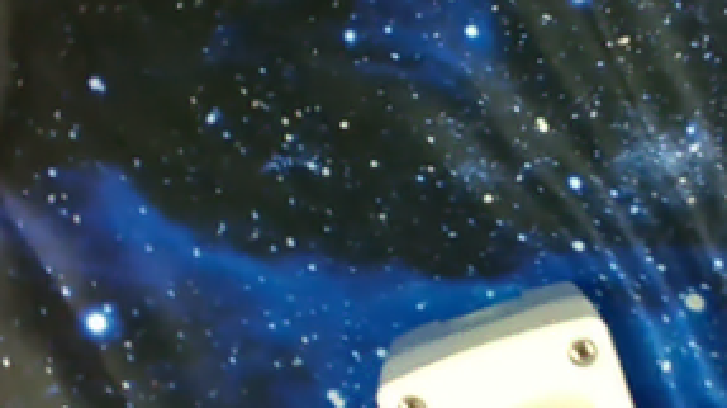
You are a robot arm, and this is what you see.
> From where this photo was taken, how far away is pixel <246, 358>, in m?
0.406 m
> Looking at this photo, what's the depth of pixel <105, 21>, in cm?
39.9 cm
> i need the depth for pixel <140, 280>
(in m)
0.406 m
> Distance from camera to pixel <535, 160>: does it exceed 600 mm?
no
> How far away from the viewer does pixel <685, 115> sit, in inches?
15.3 in
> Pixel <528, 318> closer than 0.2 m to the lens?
no
